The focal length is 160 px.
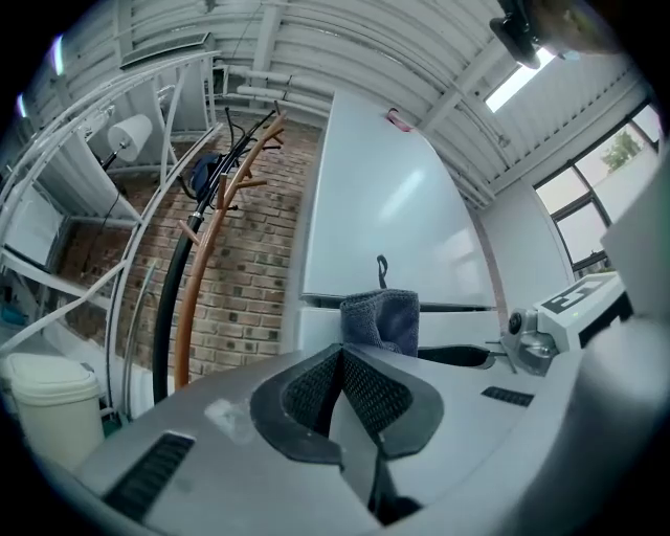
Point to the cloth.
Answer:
[382,320]

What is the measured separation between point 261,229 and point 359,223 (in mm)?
746

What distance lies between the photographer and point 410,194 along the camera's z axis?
0.924 ft

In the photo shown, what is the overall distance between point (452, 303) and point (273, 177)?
113.9cm

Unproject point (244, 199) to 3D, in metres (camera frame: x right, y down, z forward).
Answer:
(-0.547, -0.398, 0.797)

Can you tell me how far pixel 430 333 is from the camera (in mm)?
177

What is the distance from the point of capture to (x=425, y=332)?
6.87 inches

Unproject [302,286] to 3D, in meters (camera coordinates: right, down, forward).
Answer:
(-0.035, 0.017, 0.145)

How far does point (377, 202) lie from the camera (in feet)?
0.741

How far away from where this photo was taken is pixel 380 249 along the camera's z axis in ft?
0.630

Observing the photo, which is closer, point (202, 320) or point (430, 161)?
point (430, 161)

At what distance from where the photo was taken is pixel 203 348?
50.7 centimetres

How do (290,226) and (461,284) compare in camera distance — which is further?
(290,226)

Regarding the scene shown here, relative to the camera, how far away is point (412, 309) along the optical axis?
0.125 m

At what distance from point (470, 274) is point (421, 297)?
200 mm

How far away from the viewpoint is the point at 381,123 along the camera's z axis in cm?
40.5

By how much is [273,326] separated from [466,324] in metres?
0.690
